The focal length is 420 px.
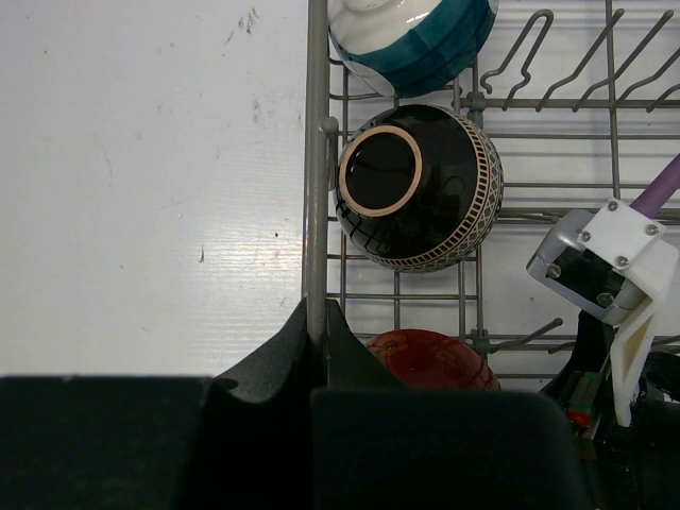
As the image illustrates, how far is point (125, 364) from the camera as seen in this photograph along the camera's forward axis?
34.4cm

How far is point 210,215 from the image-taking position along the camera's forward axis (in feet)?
1.162

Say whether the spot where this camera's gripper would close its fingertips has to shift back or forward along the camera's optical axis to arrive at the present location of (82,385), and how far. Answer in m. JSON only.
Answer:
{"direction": "back", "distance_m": 0.116}

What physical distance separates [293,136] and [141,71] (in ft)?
0.495

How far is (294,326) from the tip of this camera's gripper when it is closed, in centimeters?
3.7

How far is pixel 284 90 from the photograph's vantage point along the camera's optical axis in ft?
1.191

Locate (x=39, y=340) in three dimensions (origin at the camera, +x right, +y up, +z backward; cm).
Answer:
(-25.2, -7.0, -34.8)

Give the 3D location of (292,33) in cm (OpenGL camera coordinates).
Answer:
(-4.1, 20.0, -36.8)

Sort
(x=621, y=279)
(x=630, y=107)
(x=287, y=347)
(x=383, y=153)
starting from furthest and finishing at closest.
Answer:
(x=630, y=107), (x=383, y=153), (x=621, y=279), (x=287, y=347)

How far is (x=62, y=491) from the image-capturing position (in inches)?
1.13

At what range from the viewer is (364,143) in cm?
24.3

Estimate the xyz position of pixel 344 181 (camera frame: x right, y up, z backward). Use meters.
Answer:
(0.004, 0.045, -0.247)

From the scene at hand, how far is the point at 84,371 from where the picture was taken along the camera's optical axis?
0.344 m

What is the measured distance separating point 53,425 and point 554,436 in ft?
0.125

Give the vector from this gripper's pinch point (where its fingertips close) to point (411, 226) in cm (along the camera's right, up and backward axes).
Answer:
(4.8, 3.5, -9.0)

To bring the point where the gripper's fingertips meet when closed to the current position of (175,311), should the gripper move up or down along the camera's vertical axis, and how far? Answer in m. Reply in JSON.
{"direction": "down", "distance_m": 0.028}

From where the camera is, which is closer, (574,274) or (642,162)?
(574,274)

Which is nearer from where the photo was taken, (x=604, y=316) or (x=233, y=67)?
(x=604, y=316)

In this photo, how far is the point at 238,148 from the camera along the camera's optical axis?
0.359 m

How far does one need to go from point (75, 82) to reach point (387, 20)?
292 mm

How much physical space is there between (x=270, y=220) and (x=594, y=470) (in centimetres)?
27.5

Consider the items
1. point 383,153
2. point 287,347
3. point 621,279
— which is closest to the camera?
point 287,347

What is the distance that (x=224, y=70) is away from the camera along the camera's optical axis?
14.43 inches

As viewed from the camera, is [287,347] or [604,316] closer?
[287,347]

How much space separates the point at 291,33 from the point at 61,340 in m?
0.332

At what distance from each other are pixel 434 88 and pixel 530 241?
5.99 inches

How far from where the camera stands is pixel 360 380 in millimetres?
78
